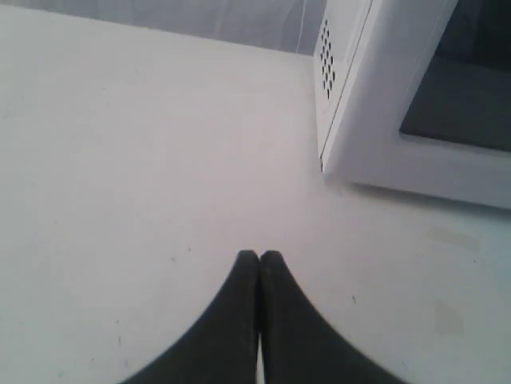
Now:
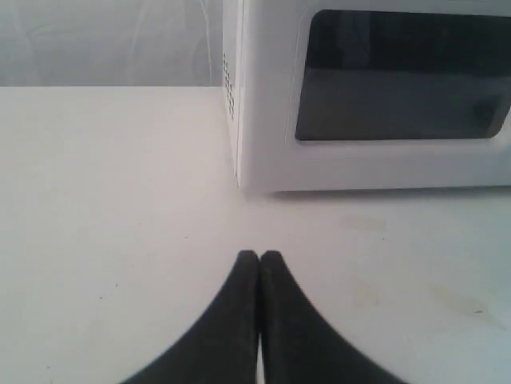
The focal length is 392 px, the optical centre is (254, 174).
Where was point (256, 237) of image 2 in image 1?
[333, 228]
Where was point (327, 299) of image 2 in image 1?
[406, 316]
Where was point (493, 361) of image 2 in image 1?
out of view
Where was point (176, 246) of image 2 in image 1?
[248, 221]
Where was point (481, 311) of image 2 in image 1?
out of view
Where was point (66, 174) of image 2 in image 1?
[148, 122]
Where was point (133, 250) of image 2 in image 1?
[206, 216]
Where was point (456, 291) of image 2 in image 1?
out of view
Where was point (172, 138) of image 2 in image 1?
[254, 103]
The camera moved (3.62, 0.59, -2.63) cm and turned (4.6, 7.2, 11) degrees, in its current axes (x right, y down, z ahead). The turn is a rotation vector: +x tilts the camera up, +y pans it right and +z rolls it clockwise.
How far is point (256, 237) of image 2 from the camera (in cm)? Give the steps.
In image 1: (333, 228)
Lens distortion: small
With the camera's turn undone = (333, 228) rotated by (-4.6, -7.2, -11) degrees = (295, 248)
Parallax in x = 295 - 256 = 39 px
Pixels from centre = 295 - 254 = 41 px
Depth = (focal length * move right - pixels from centre * move ahead) / parallax = (392 * 3.62 - 41 * (-2.63)) / 39 = (1419.04 - (-107.83)) / 39 = 1526.87 / 39 = 39.2 cm
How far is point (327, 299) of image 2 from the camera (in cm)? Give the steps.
In image 1: (406, 316)
Lens distortion: small
With the camera's turn undone = (406, 316) rotated by (-4.6, -7.2, -11) degrees = (382, 318)
Parallax in x = 382 - 327 = 55 px
Pixels from centre = 382 - 254 = 128 px
Depth = (focal length * move right - pixels from centre * move ahead) / parallax = (392 * 3.62 - 128 * (-2.63)) / 55 = (1419.04 - (-336.64)) / 55 = 1755.68 / 55 = 31.9 cm
